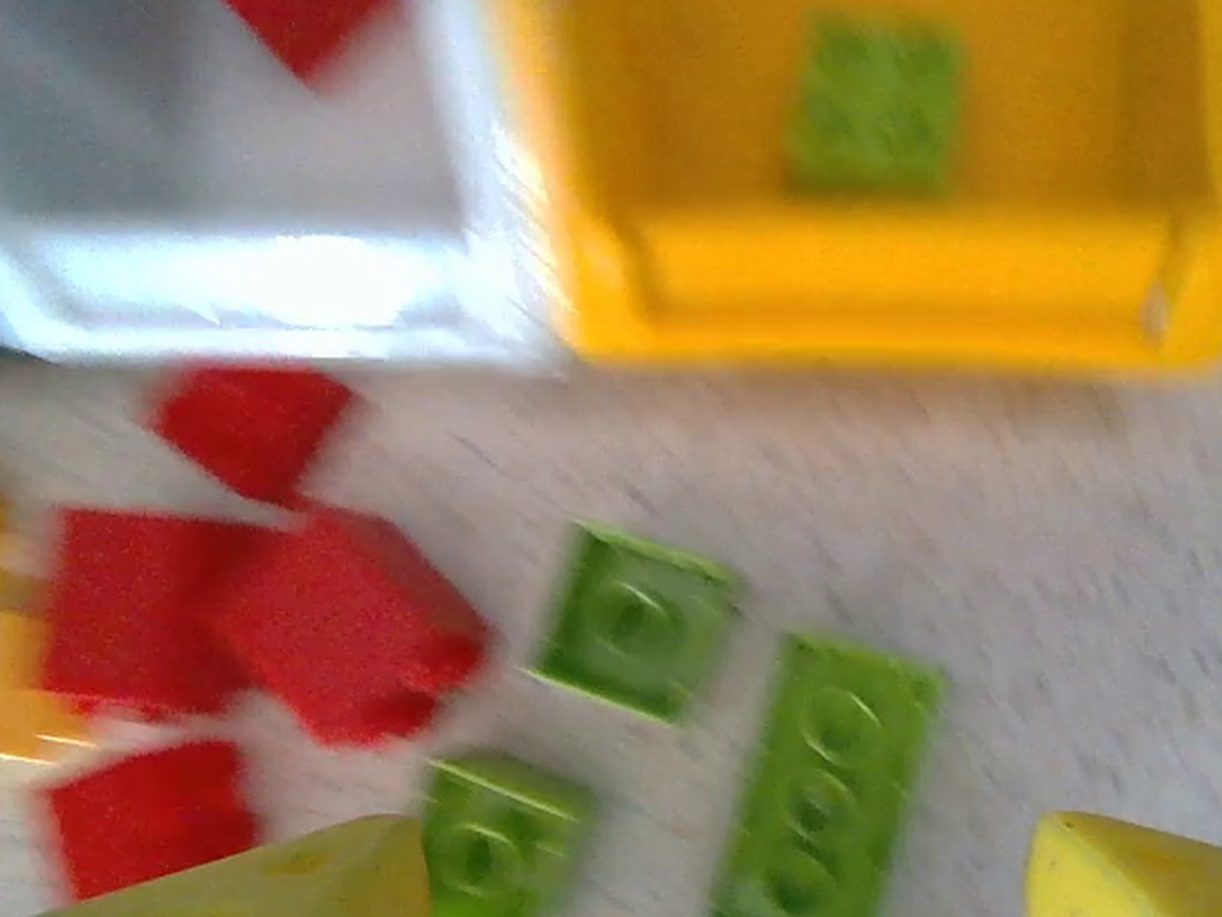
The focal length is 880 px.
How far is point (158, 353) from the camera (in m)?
0.181
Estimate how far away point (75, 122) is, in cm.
18.5
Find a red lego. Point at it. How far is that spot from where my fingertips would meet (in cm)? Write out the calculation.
Where the fingertips would meet: pixel (724, 861), depth ≈ 9.3 cm
Red lego: pixel (254, 425), depth ≈ 18.7 cm
Forward = object depth - fingertip depth = 18.7 - 9.3 = 9.4 cm
Right of the fingertips ≈ -9.9 cm
Down from the fingertips ≈ -5.8 cm
Straight-line distance = √(forward² + right² + down²) = √(9.4² + (-9.9)² + (-5.8)²) = 14.8 cm
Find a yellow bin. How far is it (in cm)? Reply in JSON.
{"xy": [1144, 138], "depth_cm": 16.9}
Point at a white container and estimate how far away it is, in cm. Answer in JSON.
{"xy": [192, 201], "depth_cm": 21.3}
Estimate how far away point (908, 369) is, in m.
0.189
